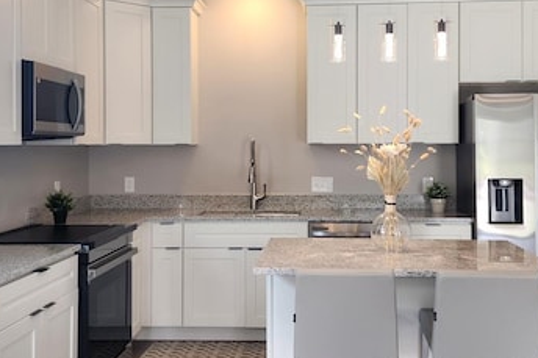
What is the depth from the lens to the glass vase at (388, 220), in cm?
270.9
